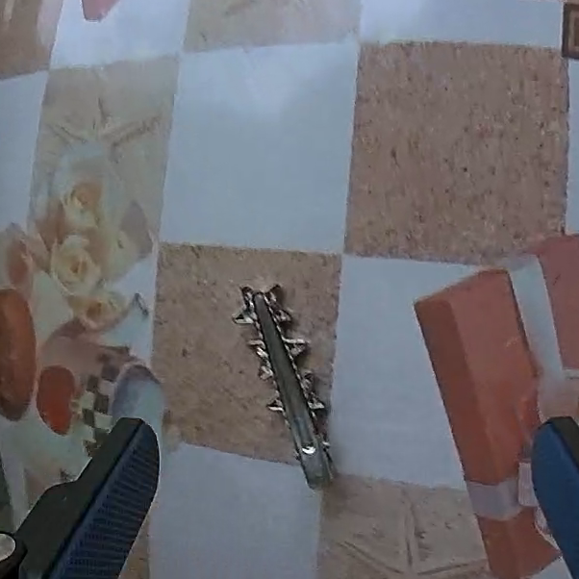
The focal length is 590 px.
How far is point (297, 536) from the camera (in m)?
0.18
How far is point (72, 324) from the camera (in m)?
0.20
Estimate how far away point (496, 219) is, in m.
0.16
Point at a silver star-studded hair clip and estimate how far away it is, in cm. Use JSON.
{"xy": [281, 353], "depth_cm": 17.1}
